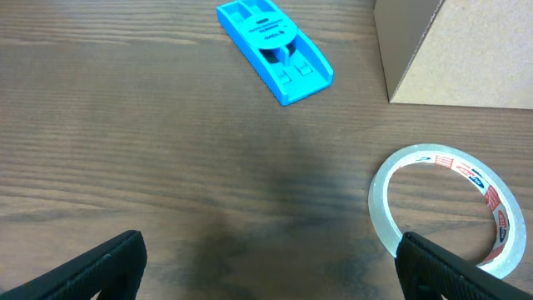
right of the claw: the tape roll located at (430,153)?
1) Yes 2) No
1)
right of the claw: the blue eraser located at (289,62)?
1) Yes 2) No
1)
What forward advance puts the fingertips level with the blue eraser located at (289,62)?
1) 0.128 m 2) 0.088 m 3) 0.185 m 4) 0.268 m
3)
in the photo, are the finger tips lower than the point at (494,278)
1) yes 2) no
2)
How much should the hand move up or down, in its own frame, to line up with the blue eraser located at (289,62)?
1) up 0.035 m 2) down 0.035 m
1)
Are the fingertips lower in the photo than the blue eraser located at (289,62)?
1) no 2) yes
2)
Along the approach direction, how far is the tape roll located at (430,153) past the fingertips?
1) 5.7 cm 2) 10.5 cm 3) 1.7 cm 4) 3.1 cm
2)
